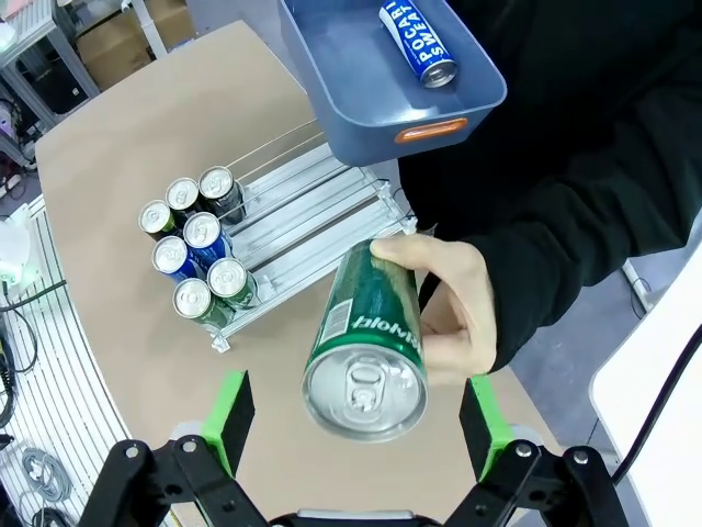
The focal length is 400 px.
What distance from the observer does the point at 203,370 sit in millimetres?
588

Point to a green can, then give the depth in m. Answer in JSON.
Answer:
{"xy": [368, 342], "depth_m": 0.183}

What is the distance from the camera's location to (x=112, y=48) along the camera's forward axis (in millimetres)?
1420

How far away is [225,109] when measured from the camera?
0.718 metres

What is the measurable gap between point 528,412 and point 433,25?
0.605m

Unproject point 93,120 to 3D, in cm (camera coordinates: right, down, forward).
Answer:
(-57.6, -34.8, 70.8)

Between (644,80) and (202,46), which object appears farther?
(202,46)

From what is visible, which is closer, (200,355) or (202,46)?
(200,355)

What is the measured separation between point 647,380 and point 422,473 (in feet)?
1.628

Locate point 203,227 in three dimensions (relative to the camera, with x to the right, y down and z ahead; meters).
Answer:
(-0.196, -0.063, 0.503)

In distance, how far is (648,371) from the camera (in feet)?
2.012

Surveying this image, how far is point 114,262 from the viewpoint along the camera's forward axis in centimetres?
62.8

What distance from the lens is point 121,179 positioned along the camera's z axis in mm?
671

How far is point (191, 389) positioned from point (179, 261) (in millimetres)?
222

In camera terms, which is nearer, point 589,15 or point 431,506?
point 589,15

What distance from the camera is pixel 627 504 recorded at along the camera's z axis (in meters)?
1.322

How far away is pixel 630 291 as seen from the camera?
161.8 centimetres

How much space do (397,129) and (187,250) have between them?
0.315 metres
